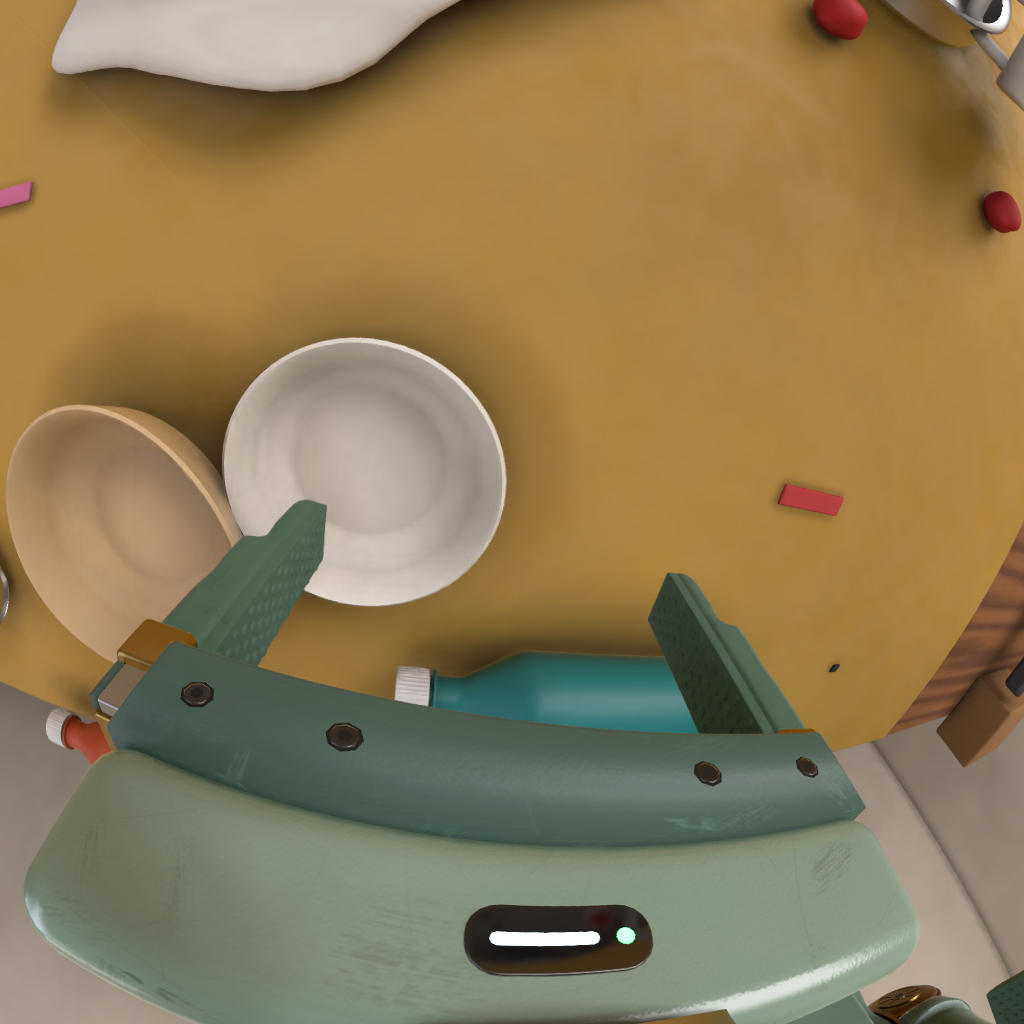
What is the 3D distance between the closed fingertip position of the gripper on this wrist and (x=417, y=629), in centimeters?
10.7

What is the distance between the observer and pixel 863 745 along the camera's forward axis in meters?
1.434

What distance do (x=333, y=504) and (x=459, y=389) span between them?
79 mm

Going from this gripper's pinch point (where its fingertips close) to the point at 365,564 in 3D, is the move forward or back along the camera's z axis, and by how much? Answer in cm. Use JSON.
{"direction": "forward", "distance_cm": 5.1}

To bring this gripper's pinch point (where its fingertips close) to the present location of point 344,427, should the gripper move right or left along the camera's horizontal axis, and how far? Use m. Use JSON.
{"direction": "left", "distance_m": 0.061}

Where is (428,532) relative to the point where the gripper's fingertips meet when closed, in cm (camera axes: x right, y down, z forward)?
(-3.1, -0.9, 5.1)

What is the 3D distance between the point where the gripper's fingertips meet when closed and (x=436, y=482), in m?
0.059

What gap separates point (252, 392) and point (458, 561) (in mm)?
102

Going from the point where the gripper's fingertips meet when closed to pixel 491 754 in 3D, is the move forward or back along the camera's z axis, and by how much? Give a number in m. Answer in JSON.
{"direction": "back", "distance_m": 0.095}

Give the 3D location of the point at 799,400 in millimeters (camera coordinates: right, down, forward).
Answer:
(141, -55, 204)

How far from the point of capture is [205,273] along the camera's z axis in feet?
0.488

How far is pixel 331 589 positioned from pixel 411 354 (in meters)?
0.102

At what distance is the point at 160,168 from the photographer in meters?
0.123

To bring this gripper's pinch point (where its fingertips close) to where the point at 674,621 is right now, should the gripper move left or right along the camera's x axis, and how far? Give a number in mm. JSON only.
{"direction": "right", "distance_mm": 55}

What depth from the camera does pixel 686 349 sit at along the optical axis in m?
0.188

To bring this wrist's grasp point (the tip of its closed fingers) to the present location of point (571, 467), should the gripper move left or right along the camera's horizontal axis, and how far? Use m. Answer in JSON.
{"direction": "right", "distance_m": 0.030}

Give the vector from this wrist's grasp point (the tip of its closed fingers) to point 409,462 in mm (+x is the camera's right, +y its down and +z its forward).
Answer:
(-36, -37, 39)

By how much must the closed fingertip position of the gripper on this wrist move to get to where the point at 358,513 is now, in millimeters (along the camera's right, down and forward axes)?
(-60, -17, 46)

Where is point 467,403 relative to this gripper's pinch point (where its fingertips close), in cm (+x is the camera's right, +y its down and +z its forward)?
(-1.0, -5.5, 1.0)

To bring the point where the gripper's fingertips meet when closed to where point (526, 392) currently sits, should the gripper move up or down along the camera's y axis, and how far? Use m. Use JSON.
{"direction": "up", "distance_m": 0.065}
